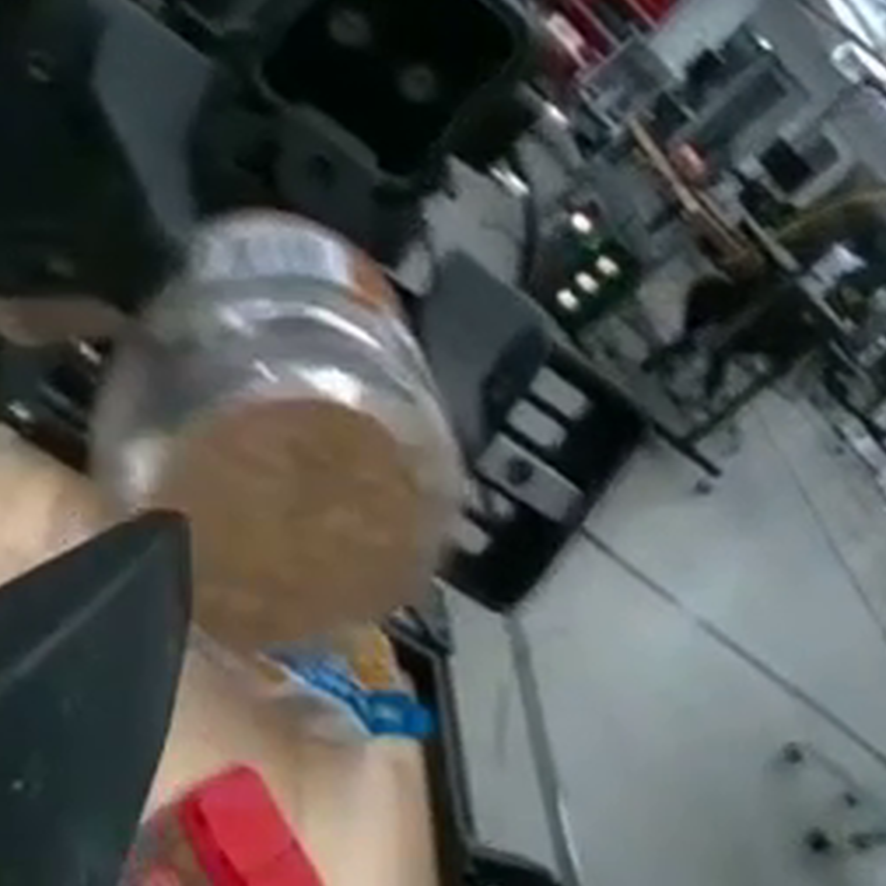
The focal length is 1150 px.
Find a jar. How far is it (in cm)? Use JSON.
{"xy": [278, 439], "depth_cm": 11.7}
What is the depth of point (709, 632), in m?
4.069
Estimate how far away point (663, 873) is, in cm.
267.3
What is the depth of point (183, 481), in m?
0.117
